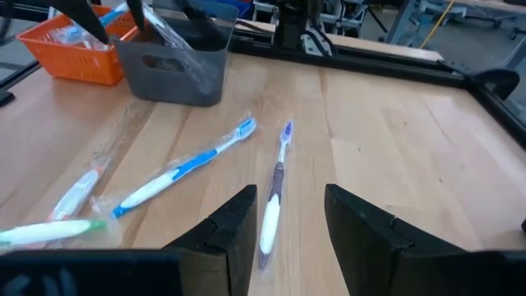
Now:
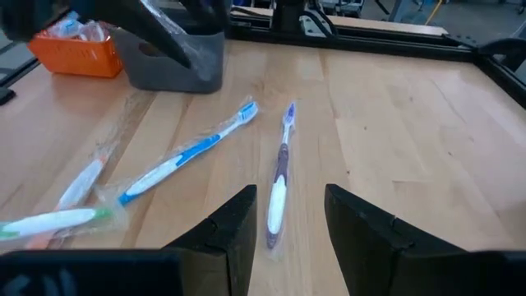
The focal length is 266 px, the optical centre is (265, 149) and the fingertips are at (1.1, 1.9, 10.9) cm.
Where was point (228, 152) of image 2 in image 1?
[224, 168]
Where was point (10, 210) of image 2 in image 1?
[1, 217]
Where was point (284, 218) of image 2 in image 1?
[277, 238]
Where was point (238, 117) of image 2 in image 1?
[236, 133]
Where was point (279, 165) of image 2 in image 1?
[274, 184]
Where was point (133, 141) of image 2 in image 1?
[130, 151]
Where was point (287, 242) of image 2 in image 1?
[278, 263]
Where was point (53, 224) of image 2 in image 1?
[46, 234]
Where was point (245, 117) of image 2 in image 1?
[243, 133]
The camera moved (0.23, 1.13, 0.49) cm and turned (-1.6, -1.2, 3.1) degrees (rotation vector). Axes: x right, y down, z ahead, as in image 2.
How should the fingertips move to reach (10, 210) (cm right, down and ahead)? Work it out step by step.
Same point in image 1: (1, 217)
Lens distortion: small, but the point shifts too little to triangulate reliably
Estimated depth ~ 21.7 cm
Right of the camera ~ -21.1 cm
Down from the camera ~ 5.0 cm
From the fingertips = (right, down, depth) - fingertips = (-21.1, 5.0, 21.7) - (1.1, 1.9, 10.9) = (-22.2, 3.1, 10.8) cm
If I closed now, would that point be between the fingertips? no
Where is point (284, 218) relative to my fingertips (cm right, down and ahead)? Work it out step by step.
Same point in image 1: (277, 238)
Lens distortion: small
Without the rotation = (277, 238) rotated by (1.6, 1.2, -3.1) degrees = (287, 229)
Disparity in y = 229 - 218 = 11 px
Pixels from centre = 229 - 149 = 80 px
Depth = (focal length * move down - pixels from centre * move ahead) / disparity = (266 * 1.13 - 80 * 0.49) / 11 = (300.58 - 39.2) / 11 = 261.38 / 11 = 23.8 cm
Right of the camera = (x - centre x) * depth / focal length = (284 - 265) * 23.8 / 266 = 1.7 cm
Down from the camera = (y - centre y) * depth / focal length = (218 - 149) * 23.8 / 266 = 6.2 cm
From the fingertips = (right, down, depth) - fingertips = (1.7, 6.2, 23.8) - (1.1, 1.9, 10.9) = (0.6, 4.3, 12.9) cm
If I closed now, would that point be between the fingertips? no
